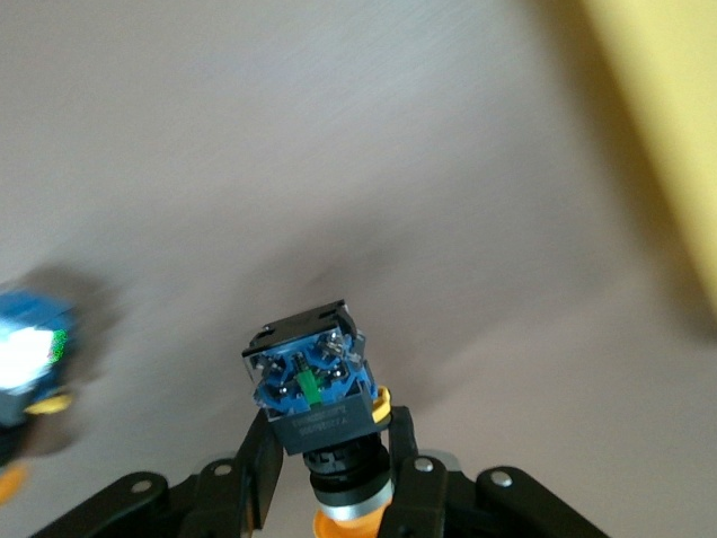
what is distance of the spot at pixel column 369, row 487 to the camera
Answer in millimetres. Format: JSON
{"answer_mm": 147}
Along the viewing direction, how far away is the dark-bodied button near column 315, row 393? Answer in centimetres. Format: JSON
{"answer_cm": 13.9}
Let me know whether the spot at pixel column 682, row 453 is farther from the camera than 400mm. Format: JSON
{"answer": false}
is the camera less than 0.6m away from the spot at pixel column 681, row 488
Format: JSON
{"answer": true}
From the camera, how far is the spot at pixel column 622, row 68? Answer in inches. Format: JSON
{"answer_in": 7.1}
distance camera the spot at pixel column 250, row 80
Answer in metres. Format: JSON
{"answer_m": 0.166}
